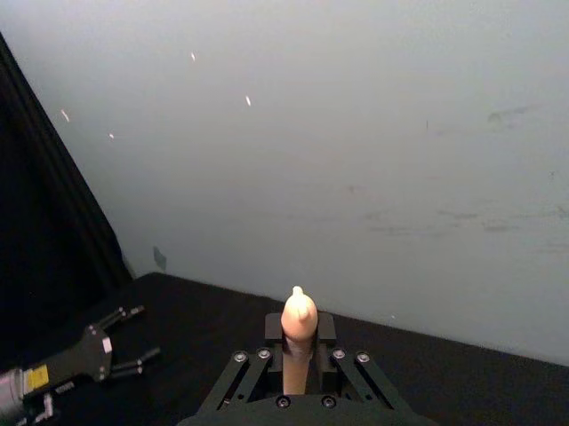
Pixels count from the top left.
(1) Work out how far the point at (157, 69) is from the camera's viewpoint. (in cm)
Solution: About 57.4 cm.
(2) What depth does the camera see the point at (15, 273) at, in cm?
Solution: About 87.1 cm.
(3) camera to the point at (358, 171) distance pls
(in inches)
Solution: About 17.2 in.
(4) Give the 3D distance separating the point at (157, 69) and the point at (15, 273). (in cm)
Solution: About 67.6 cm.
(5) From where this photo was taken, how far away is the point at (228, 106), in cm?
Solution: About 51.7 cm.
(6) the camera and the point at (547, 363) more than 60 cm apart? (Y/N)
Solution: N.
